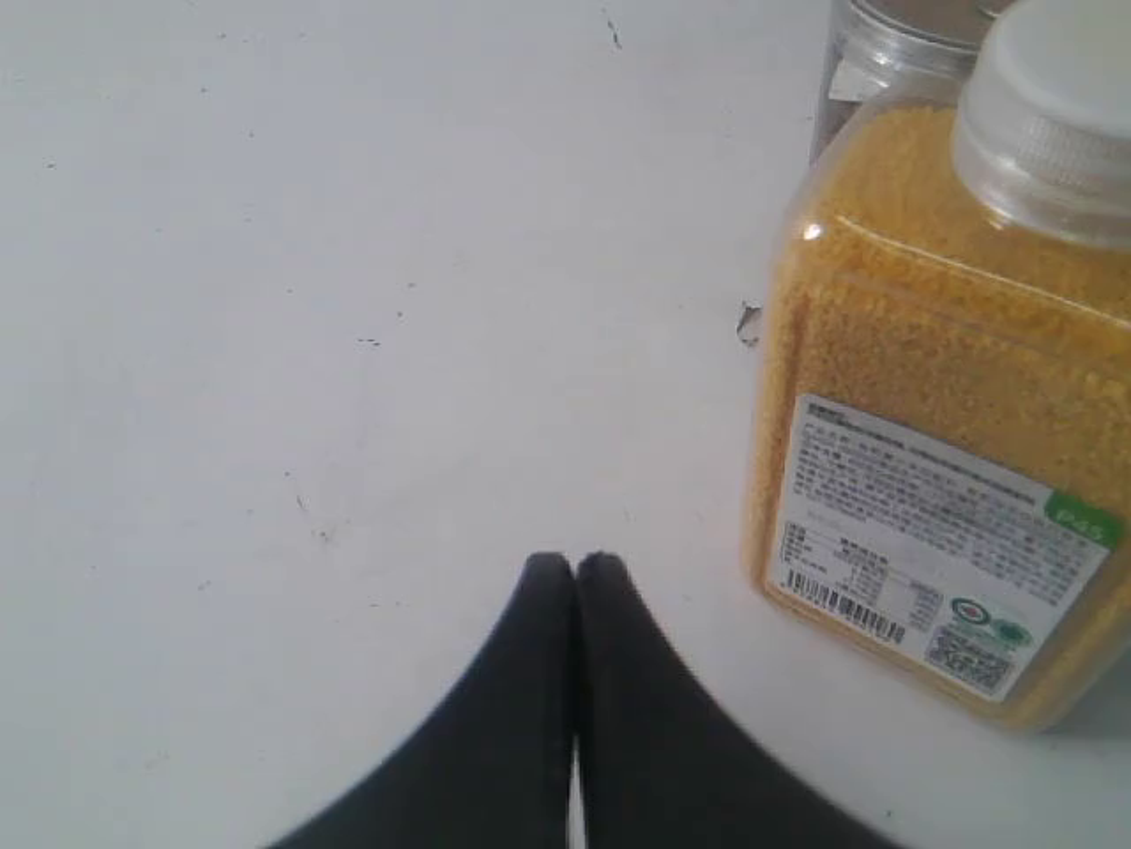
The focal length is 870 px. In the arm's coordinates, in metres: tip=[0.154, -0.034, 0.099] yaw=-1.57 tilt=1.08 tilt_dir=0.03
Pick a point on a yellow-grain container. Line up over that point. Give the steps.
Yellow-grain container: pixel (937, 444)
Going straight down, the gripper lands at: (596, 838)
Error right in the picture ~ 0.062 m
Error up in the picture ~ 0.037 m
Picture right, in the arm's axes = (cos(yaw), sin(yaw)) = (cos(-1.57), sin(-1.57)) = (0.001, -1.000)
Picture up, in the arm's axes = (-sin(yaw), cos(yaw)) = (1.000, 0.001)
Move = error right * picture right + error up * picture up = 0.062 * (0.001, -1.000) + 0.037 * (1.000, 0.001) = (0.037, -0.062) m
New position = tip + move = (0.154, -0.034) + (0.037, -0.062) = (0.191, -0.096) m
Distance to move = sqrt(0.037**2 + (-0.062)**2) = 0.072 m
Lined up already (within 0.02 m)? 0.072 >= 0.02, so no
